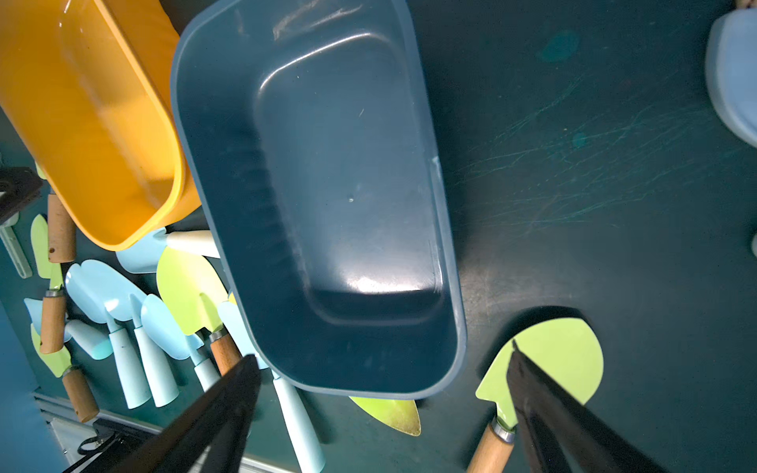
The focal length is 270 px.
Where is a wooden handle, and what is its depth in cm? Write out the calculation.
Position in the image: (77, 388)
Opposite edges: (69, 369), (91, 419)
Span in the image = √((91 - 69)² + (419 - 369)²) = 55 px
Actual span ≈ 8.4 cm
Depth = focal length × actual span / span in the image = 270 × 8.4 / 55 = 41.2 cm
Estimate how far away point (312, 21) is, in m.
0.182
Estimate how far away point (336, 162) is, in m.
0.216
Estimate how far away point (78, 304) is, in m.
0.375
